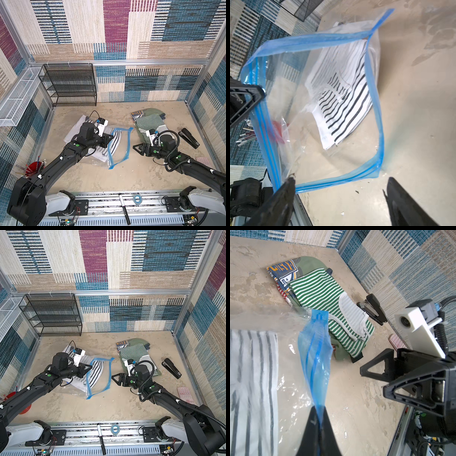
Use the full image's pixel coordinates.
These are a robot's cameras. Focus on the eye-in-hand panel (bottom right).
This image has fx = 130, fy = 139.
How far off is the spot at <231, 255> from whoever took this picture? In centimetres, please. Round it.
28 centimetres, roughly.
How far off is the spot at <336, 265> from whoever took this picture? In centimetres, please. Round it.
61 centimetres, roughly.
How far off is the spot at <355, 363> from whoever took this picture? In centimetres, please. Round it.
41 centimetres, roughly.
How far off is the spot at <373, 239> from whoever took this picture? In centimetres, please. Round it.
62 centimetres, roughly.
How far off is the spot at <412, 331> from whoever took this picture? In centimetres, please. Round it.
22 centimetres, roughly.
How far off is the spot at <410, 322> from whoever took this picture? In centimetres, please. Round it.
21 centimetres, roughly.
